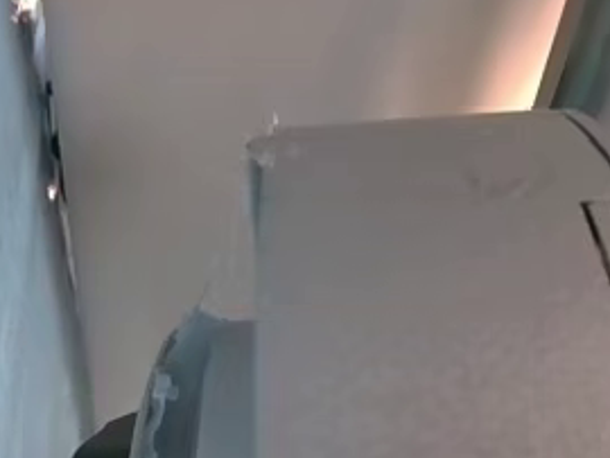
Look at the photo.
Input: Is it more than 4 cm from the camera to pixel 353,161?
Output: yes
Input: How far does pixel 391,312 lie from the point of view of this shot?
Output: roughly 7 cm
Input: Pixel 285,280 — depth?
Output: roughly 7 cm
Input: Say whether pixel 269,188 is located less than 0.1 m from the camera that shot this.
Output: yes
